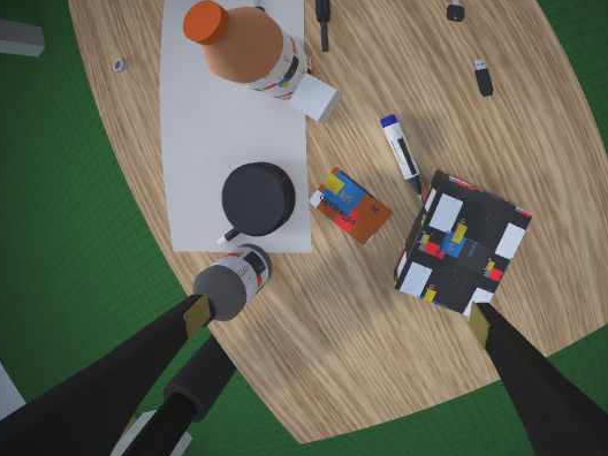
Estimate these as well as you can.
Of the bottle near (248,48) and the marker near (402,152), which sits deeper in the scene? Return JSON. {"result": "marker"}
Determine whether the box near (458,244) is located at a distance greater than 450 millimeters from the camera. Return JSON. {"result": false}
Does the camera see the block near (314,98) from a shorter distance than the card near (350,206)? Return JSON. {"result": true}
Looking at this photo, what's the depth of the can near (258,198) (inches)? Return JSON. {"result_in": 15}
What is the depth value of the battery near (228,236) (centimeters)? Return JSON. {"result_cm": 43}
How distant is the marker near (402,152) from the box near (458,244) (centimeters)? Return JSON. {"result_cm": 12}
